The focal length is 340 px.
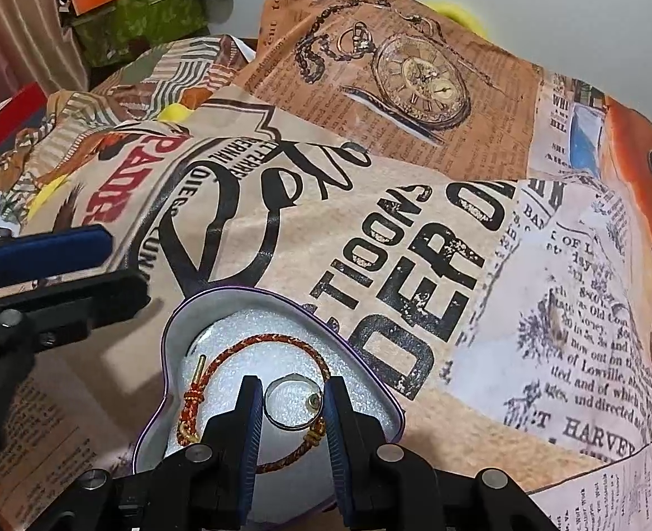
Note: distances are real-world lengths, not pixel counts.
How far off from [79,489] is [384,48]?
1.494ft

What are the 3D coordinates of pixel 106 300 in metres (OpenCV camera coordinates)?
(-0.069, 0.010, 0.094)

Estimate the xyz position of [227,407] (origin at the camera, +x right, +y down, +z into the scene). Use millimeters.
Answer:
(-38, 55, 122)

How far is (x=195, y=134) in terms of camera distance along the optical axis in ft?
1.116

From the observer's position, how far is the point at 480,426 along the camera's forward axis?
134 millimetres

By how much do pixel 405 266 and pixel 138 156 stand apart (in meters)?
0.194

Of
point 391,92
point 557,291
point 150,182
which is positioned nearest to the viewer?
point 557,291

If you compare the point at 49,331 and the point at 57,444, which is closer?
the point at 49,331

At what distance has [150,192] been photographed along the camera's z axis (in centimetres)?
19.1

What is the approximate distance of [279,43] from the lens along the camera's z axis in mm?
350

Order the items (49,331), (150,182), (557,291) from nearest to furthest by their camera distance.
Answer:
(49,331)
(557,291)
(150,182)

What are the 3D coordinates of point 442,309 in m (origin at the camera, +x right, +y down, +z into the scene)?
(0.058, 0.021, 0.165)

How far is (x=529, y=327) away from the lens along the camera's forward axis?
0.160m

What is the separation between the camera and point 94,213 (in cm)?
18.4

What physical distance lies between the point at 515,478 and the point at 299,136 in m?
0.341

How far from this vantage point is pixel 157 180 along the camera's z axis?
19.5 centimetres

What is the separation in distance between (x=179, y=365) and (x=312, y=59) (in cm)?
36.4

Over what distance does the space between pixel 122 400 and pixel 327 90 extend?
351mm

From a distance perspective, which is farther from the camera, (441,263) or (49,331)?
(441,263)

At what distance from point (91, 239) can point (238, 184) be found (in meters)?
0.104

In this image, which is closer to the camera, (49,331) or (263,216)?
(49,331)

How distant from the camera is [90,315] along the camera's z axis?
0.086 meters

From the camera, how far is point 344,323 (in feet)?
0.541
